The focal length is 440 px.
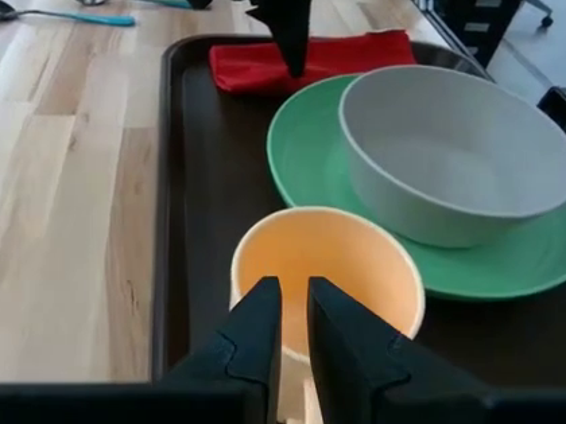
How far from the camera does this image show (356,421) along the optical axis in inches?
2.82

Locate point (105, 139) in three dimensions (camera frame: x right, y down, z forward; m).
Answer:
(-0.158, -0.065, 0.382)

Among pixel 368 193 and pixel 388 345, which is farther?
pixel 368 193

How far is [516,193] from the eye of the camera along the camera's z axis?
13.88 inches

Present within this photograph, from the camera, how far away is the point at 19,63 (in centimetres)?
44.8

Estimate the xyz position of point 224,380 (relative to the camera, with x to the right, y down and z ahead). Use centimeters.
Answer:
(-0.8, 2.3, 5.9)

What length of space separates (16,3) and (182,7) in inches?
8.21

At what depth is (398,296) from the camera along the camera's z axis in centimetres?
21.6

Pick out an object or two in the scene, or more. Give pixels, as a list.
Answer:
- cup [330, 269]

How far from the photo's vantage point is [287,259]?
0.786ft

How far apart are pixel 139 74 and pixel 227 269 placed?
0.271 meters

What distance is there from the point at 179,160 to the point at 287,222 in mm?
178

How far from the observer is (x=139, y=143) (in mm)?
384

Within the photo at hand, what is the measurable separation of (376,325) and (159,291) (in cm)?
21.1

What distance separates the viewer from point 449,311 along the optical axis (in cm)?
30.3

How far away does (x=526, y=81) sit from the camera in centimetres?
243.6

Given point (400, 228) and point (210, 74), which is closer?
point (400, 228)

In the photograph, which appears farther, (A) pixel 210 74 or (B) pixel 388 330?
(A) pixel 210 74
